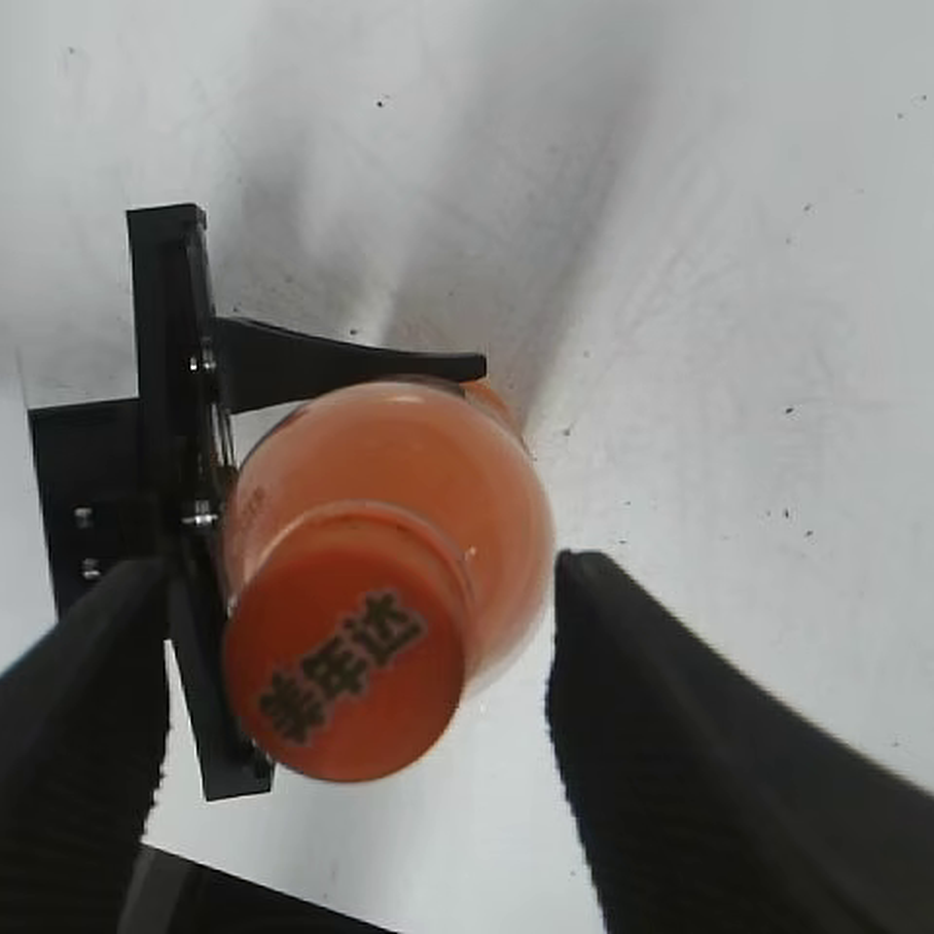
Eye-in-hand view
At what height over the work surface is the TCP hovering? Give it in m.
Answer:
0.230 meters.
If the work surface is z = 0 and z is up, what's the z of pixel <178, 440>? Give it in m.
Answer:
0.120 meters.
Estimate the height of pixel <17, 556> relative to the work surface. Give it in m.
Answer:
0.191 meters.
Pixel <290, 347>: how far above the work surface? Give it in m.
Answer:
0.108 meters.
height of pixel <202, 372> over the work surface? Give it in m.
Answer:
0.112 meters.
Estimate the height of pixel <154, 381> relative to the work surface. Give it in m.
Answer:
0.119 meters.
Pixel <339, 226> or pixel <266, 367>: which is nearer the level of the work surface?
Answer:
Pixel <339, 226>.
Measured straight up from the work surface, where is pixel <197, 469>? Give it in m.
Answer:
0.118 meters.
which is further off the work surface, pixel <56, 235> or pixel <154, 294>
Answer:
Pixel <154, 294>.
